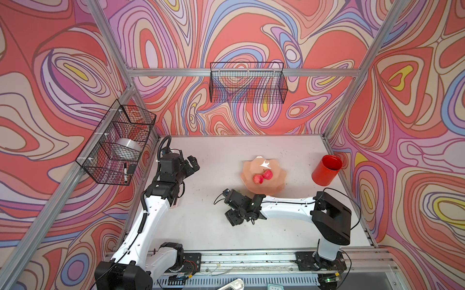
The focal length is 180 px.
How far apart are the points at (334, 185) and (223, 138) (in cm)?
75.9
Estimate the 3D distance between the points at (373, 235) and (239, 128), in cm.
94.5
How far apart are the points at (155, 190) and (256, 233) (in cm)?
52.6
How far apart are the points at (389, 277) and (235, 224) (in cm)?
66.2
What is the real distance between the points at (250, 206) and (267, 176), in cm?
37.7
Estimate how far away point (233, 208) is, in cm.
68.7
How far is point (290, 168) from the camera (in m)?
1.062
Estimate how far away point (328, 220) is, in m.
0.452
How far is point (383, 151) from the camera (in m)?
0.790
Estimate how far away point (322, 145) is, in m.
1.203
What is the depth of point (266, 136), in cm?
127.5
